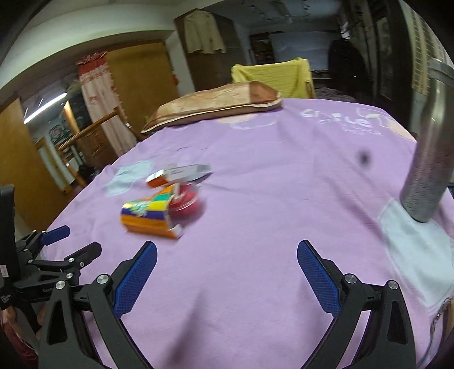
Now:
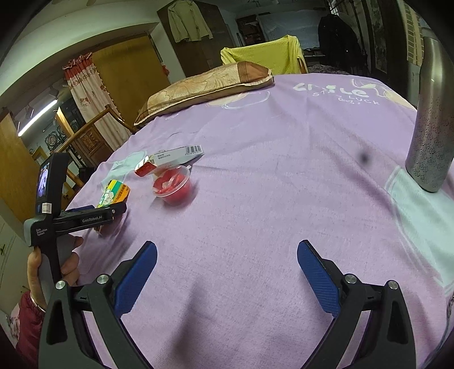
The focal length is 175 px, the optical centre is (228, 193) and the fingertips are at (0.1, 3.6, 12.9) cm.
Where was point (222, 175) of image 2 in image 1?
[231, 195]
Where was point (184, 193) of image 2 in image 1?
[194, 209]
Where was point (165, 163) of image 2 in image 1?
[177, 179]
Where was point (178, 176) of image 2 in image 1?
[188, 192]
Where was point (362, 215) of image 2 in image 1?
[356, 241]
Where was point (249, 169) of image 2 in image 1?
[257, 192]
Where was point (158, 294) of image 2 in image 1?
[162, 301]
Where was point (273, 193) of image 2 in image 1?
[278, 216]
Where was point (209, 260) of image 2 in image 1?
[215, 273]
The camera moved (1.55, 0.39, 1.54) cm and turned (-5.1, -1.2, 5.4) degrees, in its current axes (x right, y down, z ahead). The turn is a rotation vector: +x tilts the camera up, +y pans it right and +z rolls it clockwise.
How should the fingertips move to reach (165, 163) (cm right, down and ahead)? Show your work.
In image 1: (177, 179)
Lens distortion: too large to triangulate
Depth: about 21.8 cm
Right of the camera: about -8.3 cm
Down from the camera: about -4.0 cm
From the fingertips = (right, down, depth) - fingertips = (-8.3, -4.0, 21.8) - (0.1, 3.6, 12.9) = (-8.4, -7.6, 8.9) cm
Between the fingers? no
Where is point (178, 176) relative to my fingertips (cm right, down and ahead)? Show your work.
In image 1: (188, 192)
Lens distortion: too large to triangulate
Depth: about 22.2 cm
Right of the camera: about -6.6 cm
Down from the camera: about -2.3 cm
From the fingertips = (right, down, depth) - fingertips = (-6.6, -2.3, 22.2) - (0.1, 3.6, 12.9) = (-6.7, -5.9, 9.3) cm
Between the fingers? no
